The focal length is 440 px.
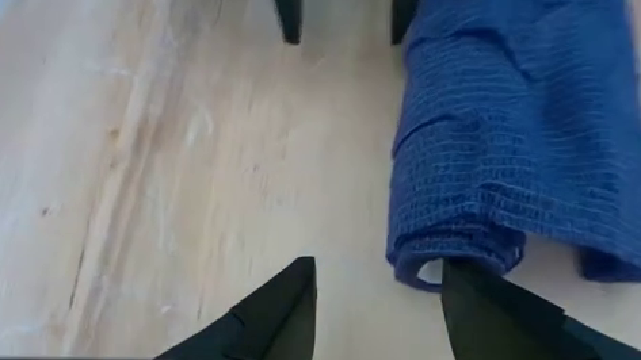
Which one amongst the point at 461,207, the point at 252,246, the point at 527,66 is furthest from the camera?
the point at 252,246

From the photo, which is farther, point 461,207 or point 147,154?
point 147,154

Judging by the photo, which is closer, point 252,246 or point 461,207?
point 461,207

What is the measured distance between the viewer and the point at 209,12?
0.202 meters

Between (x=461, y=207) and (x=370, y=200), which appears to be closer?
(x=461, y=207)

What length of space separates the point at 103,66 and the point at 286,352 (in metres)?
0.174

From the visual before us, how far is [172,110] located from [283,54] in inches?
2.03

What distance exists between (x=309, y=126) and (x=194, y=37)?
0.237ft

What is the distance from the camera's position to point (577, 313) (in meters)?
0.130

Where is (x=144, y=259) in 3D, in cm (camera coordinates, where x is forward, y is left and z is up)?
(15.8, 6.4, -2.9)

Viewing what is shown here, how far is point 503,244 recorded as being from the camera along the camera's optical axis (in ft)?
0.339

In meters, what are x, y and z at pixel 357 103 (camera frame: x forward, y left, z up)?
(0.172, -0.014, 0.029)

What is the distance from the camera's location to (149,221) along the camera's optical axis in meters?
0.164

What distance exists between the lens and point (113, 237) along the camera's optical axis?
0.536 feet

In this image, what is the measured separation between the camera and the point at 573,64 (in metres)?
0.123

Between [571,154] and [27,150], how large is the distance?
0.202 m

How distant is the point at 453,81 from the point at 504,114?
0.055 ft

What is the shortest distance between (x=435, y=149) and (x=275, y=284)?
0.054 m

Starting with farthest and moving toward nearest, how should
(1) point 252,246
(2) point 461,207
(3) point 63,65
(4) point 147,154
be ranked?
(3) point 63,65
(4) point 147,154
(1) point 252,246
(2) point 461,207

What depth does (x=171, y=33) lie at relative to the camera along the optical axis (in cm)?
20.0

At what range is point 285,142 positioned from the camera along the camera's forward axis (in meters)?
0.169

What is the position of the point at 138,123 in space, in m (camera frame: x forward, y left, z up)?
(0.183, 0.075, 0.023)

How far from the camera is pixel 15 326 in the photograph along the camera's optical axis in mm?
154
